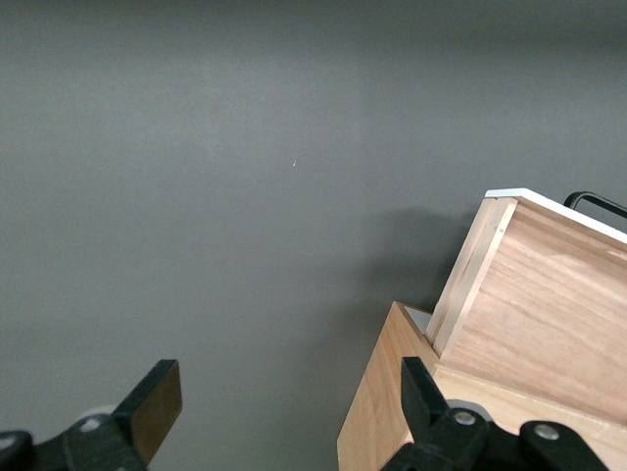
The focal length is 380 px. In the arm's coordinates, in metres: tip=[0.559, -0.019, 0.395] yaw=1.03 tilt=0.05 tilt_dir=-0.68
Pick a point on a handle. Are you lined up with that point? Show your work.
Handle: at (591, 196)
Spot straight below the gripper: (311, 243)
Offset right in the image ≈ 0.315 m
Offset up in the image ≈ 0.066 m
Image right, in the arm's axes = (cos(yaw), sin(yaw)) = (cos(1.03), sin(1.03)) = (0.515, 0.857)
Image up, in the arm's axes = (-sin(yaw), cos(yaw)) = (-0.857, 0.515)
Move = offset right · image right + offset up · image up = 0.315 · (0.515, 0.857) + 0.066 · (-0.857, 0.515) = (0.106, 0.304) m
New position = tip + move = (0.559, -0.019) + (0.106, 0.304) = (0.665, 0.285) m
Distance to move = √(0.106² + 0.304²) = 0.322 m
Lined up (within 0.02 m)? 0.322 ≥ 0.02, so no
